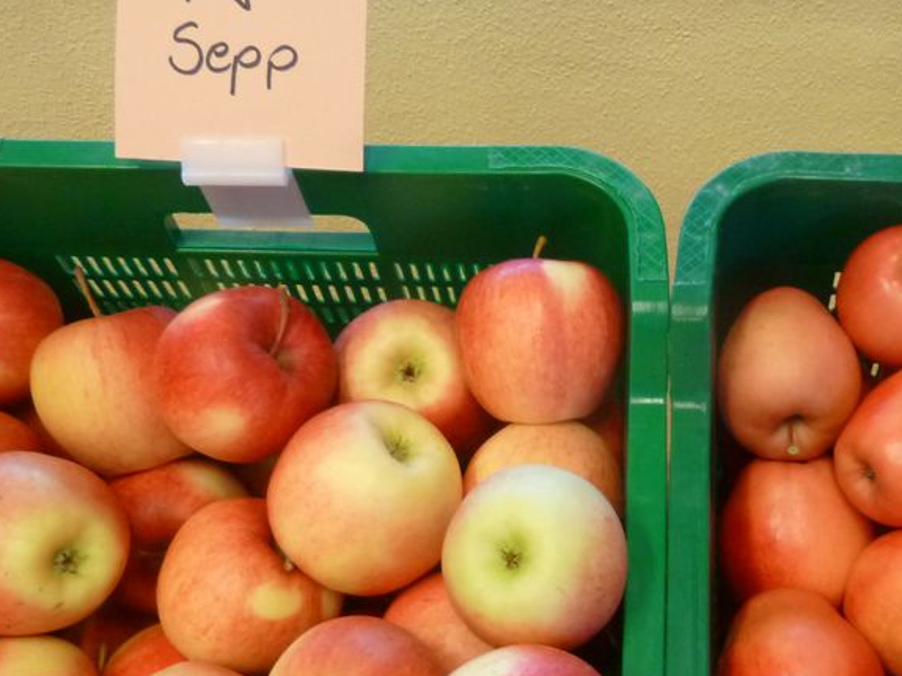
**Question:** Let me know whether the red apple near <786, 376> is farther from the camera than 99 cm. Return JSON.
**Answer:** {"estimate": false}

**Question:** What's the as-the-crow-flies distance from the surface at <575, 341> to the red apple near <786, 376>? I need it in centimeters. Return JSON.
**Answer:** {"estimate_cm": 8.3}

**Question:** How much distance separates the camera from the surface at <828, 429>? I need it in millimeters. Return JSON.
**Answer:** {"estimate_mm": 537}

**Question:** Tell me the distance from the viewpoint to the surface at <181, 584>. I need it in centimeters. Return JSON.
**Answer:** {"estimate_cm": 49.8}

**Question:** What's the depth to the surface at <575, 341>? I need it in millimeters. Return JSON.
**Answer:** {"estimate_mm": 525}

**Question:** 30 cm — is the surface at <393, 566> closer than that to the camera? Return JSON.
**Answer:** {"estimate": false}

